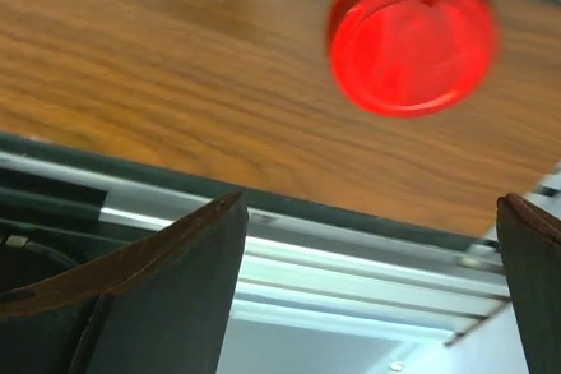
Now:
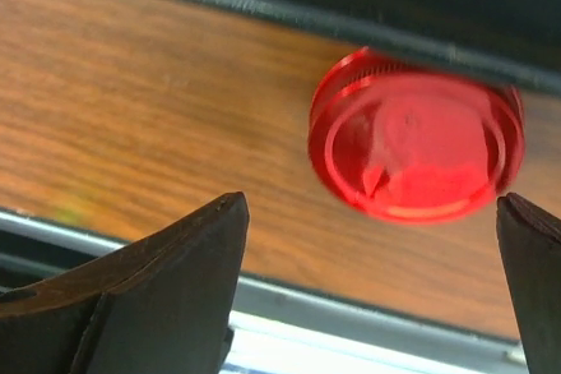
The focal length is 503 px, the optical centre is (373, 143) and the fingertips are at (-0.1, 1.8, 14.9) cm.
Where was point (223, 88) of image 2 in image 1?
[256, 4]
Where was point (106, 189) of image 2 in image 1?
[127, 109]
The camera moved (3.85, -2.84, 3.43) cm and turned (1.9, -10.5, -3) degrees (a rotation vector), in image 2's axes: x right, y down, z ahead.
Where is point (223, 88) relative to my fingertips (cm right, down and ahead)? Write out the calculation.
Same point in image 1: (256, 4)
Lens distortion: small
Corrected for the turn = (256, 4) rotated by (-1.9, 10.5, 3) degrees = (357, 22)
Shift in x = 357 - 223 = 134 px
Pixels from centre = 357 - 373 = -16 px
Depth = (focal length * move right - pixels from centre * move ahead) / shift = (503 * 3.85 - (-16) * 3.43) / 134 = (1936.55 - (-54.88)) / 134 = 1991.43 / 134 = 14.9 cm
Right of the camera = (x - centre x) * depth / focal length = (223 - 373) * 14.9 / 503 = -4.4 cm
Down from the camera = (y - centre y) * depth / focal length = (88 - 143) * 14.9 / 503 = -1.6 cm
From the fingertips = (right, down, depth) - fingertips = (-4.4, -1.6, 14.9) - (-0.1, 1.8, 14.9) = (-4.3, -3.4, 0.0) cm
Between the fingers? no
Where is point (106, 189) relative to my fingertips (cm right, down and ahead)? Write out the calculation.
Same point in image 1: (127, 109)
Lens distortion: small
Corrected for the turn = (127, 109) rotated by (-1.9, 10.5, 3) degrees = (235, 118)
Shift in x = 235 - 106 = 129 px
Pixels from centre = 235 - 373 = -138 px
Depth = (focal length * move right - pixels from centre * move ahead) / shift = (503 * 3.85 - (-138) * 3.43) / 129 = (1936.55 - (-473.34)) / 129 = 2409.89 / 129 = 18.7 cm
Right of the camera = (x - centre x) * depth / focal length = (106 - 373) * 18.7 / 503 = -9.9 cm
Down from the camera = (y - centre y) * depth / focal length = (189 - 143) * 18.7 / 503 = 1.7 cm
From the fingertips = (right, down, depth) - fingertips = (-9.9, 1.7, 18.7) - (-0.1, 1.8, 14.9) = (-9.8, -0.1, 3.8) cm
Between the fingers? no
